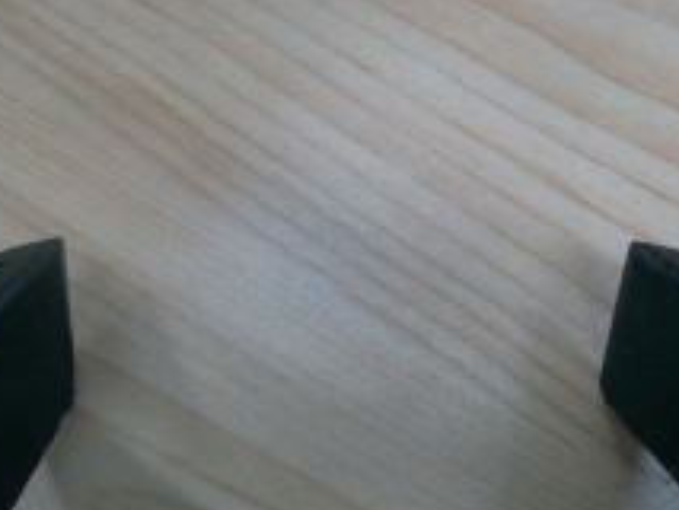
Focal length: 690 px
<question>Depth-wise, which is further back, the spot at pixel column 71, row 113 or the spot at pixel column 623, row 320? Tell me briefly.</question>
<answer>The farther one is the spot at pixel column 71, row 113.</answer>
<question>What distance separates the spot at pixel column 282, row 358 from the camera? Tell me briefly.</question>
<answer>I'd estimate 10.4 cm.</answer>
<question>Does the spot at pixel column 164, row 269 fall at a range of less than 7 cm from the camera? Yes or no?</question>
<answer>No.</answer>
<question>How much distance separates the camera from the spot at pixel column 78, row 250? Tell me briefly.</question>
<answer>The spot at pixel column 78, row 250 sits about 10.9 cm away.</answer>
